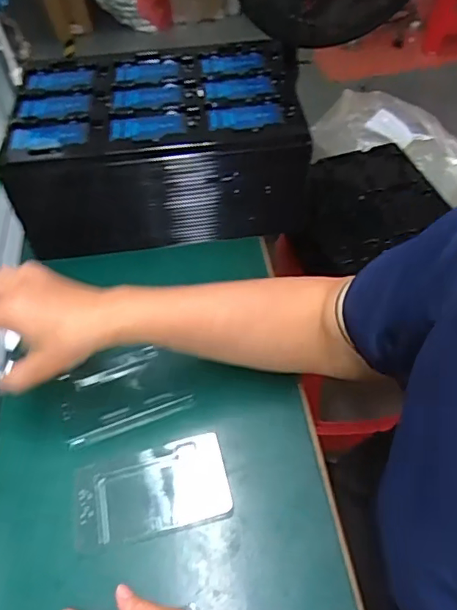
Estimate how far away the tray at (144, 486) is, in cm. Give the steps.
Edge pixels: (74, 517), (227, 476)
True size ≈ 13.7 cm
Size in the image = √((227 − 74)² + (517 − 476)²) = 158 px
Focal length ≈ 510 px
Depth = focal length × true size / size in the image = 510 × 13.7 / 158 = 44.2 cm
